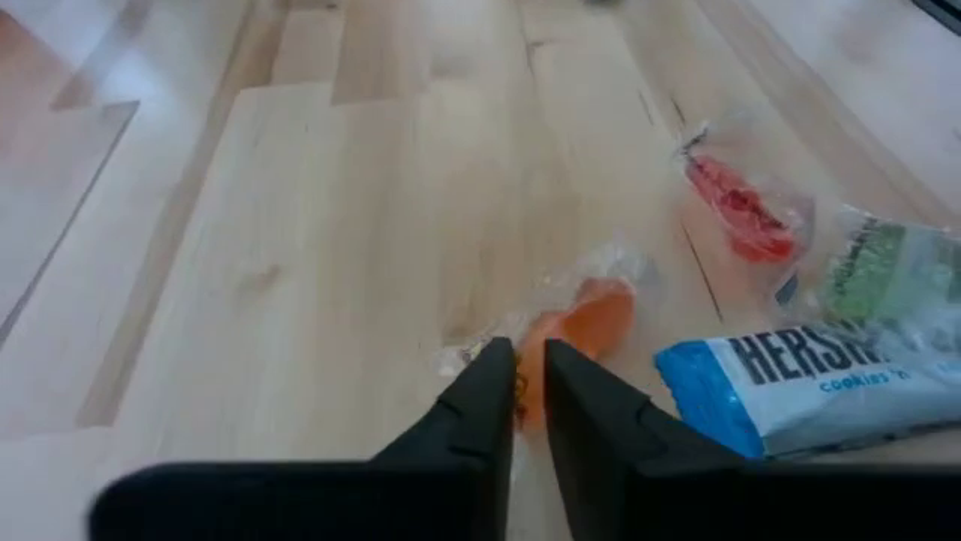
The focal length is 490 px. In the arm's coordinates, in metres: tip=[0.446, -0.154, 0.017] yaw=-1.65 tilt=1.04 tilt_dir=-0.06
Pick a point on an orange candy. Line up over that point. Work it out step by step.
Orange candy: pixel (592, 325)
Going straight down, the gripper lands at: (527, 396)
Offset right in the image: about 0.016 m
Offset up in the image: about 0.012 m
Image right, in the arm's axes = (cos(yaw), sin(yaw)) = (cos(-1.65), sin(-1.65)) = (-0.079, -0.997)
Image up, in the arm's axes = (-sin(yaw), cos(yaw)) = (0.997, -0.079)
Move = offset right * image right + offset up * image up = 0.016 * (-0.079, -0.997) + 0.012 * (0.997, -0.079) = (0.011, -0.017) m
Target = tip + move = (0.446, -0.154) + (0.011, -0.017) = (0.457, -0.171) m
Distance to move = sqrt(0.011^2 + (-0.017)^2) = 0.02025 m
Lined up before the move (within 0.02 m)? 0.02025 >= 0.02, so no
